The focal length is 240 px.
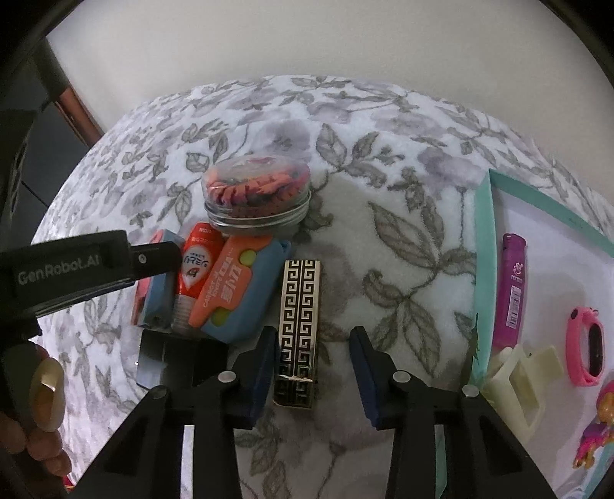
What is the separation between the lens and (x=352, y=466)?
0.304ft

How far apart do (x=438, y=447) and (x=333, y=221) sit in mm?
154

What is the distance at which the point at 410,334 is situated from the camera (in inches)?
4.66

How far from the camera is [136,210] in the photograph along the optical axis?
19.7 cm

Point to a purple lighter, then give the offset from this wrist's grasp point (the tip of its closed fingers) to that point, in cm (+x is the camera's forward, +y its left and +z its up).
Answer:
(512,291), offset (-2.6, -11.9, 2.4)

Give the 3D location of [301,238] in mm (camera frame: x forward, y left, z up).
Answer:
(151, 7, 21)

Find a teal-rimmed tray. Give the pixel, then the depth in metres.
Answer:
(485,260), 0.110 metres

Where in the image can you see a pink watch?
(586, 349)

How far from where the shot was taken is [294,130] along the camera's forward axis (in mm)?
193

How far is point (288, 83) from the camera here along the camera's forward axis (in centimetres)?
26.0

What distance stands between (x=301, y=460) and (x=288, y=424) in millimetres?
23

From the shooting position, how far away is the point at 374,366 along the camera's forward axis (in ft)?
0.280

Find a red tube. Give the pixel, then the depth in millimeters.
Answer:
(195,264), 134 millimeters

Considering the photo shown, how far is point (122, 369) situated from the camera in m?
0.129

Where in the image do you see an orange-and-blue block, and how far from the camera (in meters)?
(237, 291), 0.121 meters

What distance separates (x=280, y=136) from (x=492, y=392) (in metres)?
0.248

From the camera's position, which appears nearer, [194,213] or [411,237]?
[411,237]

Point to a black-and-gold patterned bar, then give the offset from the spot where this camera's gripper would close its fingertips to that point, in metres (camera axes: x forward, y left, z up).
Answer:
(298, 307), offset (-0.010, 0.008, 0.018)

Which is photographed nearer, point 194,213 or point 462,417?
point 462,417

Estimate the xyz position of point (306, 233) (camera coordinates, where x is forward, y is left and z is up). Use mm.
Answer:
(152, 3, 24)

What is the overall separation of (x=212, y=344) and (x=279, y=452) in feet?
0.233

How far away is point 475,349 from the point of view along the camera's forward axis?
0.313 feet

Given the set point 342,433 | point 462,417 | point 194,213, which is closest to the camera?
point 462,417
